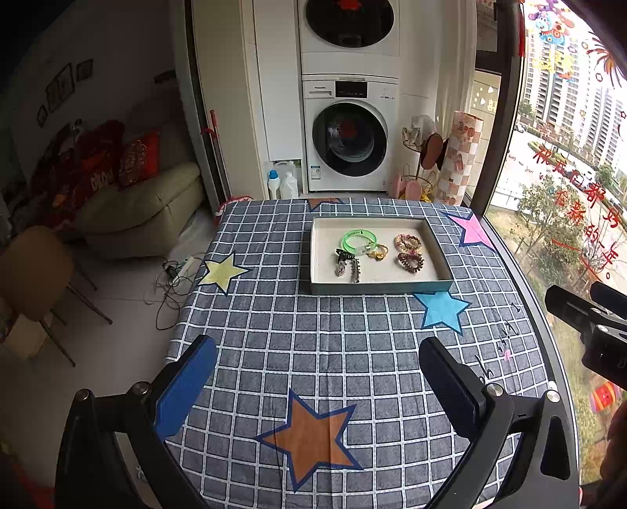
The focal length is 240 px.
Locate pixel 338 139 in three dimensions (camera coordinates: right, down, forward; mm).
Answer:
(138, -799, 1353)

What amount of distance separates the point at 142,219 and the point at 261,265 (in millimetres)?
951

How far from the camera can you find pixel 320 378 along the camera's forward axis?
0.351 metres

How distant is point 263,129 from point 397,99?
0.869m

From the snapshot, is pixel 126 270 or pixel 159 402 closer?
pixel 159 402

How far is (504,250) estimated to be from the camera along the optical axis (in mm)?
1040

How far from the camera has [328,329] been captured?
0.411 m

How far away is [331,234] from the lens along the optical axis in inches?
22.80

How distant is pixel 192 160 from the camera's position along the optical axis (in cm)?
126.9

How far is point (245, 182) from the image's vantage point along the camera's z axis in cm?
132.4

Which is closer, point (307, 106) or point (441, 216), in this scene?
point (441, 216)

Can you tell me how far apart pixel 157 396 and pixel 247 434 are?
0.307 meters

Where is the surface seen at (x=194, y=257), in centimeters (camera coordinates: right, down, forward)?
(-74.3, -6.4, 134.9)

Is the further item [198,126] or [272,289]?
[198,126]

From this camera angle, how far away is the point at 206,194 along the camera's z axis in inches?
57.12

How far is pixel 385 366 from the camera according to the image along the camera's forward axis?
35.7 cm

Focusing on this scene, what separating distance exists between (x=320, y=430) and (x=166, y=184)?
125.7 centimetres

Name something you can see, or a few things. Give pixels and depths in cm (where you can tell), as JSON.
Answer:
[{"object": "shallow tray", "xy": [382, 288], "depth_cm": 44.3}, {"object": "green bangle", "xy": [359, 239]}, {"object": "dark hair clip", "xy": [344, 255], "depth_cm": 50.9}]
